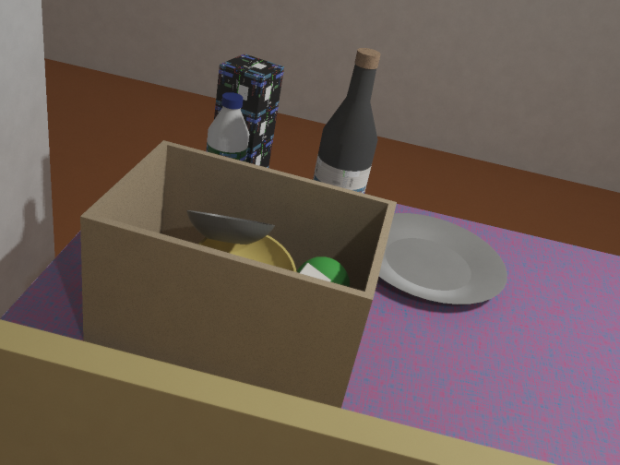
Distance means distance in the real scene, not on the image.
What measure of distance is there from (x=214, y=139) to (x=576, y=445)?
611 millimetres

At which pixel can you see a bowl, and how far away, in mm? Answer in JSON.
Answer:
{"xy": [229, 228], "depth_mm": 680}

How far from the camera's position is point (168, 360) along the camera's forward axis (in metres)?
0.71

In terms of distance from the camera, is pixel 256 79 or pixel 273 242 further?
pixel 256 79

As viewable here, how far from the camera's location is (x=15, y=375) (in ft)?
1.15

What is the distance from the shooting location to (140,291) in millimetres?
668

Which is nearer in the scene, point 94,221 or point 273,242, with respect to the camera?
point 94,221

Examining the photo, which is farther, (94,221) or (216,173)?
(216,173)

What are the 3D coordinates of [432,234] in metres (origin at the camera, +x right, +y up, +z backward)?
(0.197, -0.004, -1.043)

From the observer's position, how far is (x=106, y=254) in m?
0.65

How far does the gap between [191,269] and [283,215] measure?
0.20m

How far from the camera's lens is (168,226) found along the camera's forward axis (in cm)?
85.8

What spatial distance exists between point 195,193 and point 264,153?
245 millimetres

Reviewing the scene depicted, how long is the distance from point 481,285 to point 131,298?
1.679 ft

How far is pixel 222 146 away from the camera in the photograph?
3.062ft

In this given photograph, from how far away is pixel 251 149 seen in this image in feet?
3.26

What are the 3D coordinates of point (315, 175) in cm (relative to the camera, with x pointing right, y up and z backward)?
(0.8, 7.9, -89.8)

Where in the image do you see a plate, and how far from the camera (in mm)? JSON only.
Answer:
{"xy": [441, 261], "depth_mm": 989}

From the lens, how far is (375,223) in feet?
2.57
